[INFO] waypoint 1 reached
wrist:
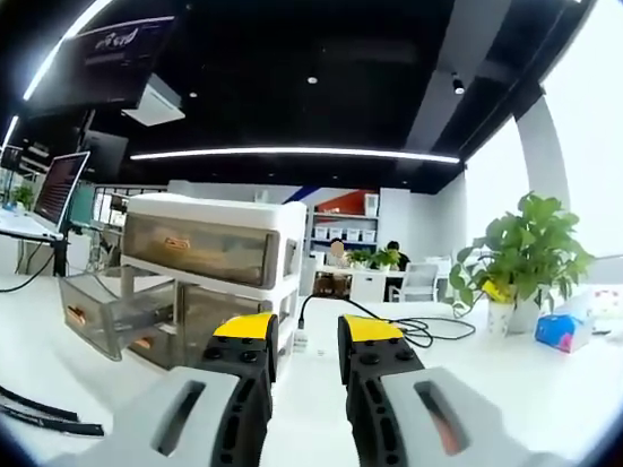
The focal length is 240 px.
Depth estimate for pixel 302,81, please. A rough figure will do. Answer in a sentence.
That's 2.4m.

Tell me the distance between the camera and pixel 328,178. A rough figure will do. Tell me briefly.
5.4m from the camera.

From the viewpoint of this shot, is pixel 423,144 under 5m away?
Yes

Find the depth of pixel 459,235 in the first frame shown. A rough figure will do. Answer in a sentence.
I'd say 3.7m.

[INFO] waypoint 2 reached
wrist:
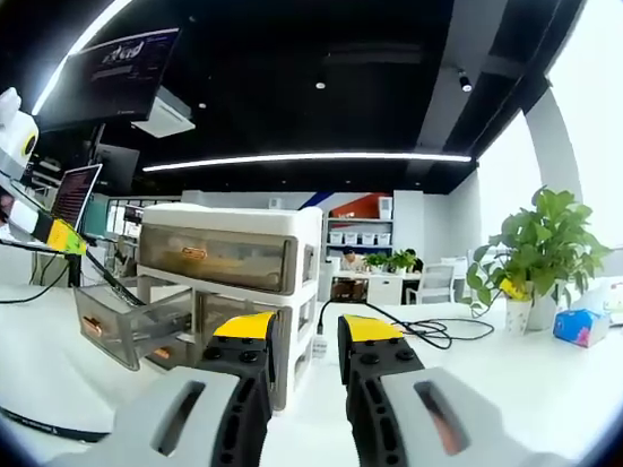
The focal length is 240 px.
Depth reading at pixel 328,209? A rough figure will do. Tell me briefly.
About 5.5m from the camera.

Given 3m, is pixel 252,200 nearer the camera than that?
No

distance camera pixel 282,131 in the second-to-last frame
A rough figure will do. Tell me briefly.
Close to 3.6m.

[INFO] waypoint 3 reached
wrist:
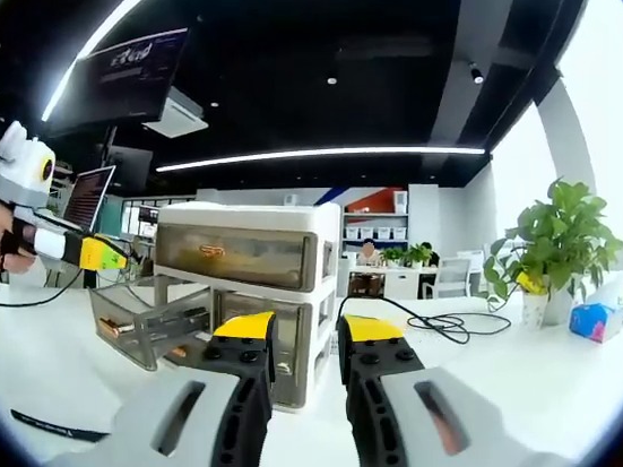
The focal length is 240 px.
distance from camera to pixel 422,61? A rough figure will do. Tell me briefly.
Depth: 1.8m.

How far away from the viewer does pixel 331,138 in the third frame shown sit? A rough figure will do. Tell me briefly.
3.8m from the camera.

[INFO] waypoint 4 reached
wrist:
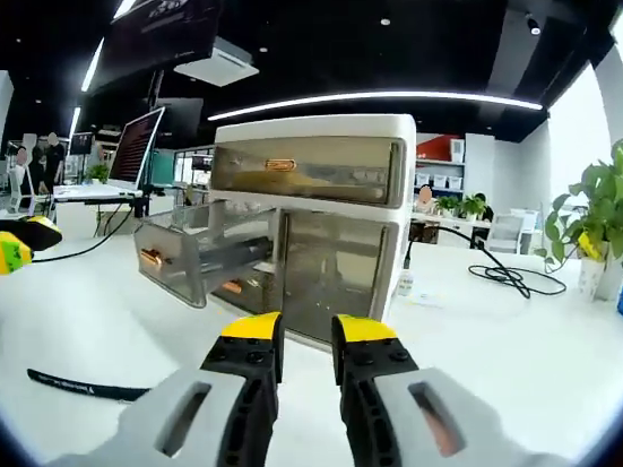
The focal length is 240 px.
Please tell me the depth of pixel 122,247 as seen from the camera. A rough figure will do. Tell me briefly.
Approximately 0.4m.

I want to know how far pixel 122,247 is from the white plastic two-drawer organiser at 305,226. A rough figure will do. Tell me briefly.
Close to 0.5m.

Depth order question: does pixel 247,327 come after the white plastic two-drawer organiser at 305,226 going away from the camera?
No

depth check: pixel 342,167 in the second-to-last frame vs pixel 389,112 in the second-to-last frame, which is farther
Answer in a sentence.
The farther one is pixel 342,167 in the second-to-last frame.

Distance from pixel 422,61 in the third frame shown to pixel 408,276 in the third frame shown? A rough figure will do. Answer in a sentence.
The distance is about 2.5m.

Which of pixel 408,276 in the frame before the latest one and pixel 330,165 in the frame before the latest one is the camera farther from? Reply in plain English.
Pixel 330,165 in the frame before the latest one, by depth.

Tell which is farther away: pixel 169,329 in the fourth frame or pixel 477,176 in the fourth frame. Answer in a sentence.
It's pixel 477,176 in the fourth frame.

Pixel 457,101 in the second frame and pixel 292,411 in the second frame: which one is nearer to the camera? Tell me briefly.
Pixel 292,411 in the second frame.

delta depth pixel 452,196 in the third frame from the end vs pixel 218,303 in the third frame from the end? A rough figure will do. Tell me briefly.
Roughly 4.4m.

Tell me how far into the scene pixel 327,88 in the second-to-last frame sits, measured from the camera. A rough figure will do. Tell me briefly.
Roughly 2.6m.

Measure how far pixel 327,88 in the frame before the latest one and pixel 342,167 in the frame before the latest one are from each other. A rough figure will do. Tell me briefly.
2.4m or so.

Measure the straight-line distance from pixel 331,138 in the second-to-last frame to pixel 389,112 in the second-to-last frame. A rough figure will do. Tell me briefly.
About 1.2m apart.

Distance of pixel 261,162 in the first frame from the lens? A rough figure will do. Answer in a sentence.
The camera is 4.8m from pixel 261,162 in the first frame.

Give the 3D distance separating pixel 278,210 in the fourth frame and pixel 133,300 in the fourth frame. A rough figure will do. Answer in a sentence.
It's about 0.2m.

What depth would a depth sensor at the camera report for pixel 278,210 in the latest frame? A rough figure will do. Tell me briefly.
About 0.2m from the camera.

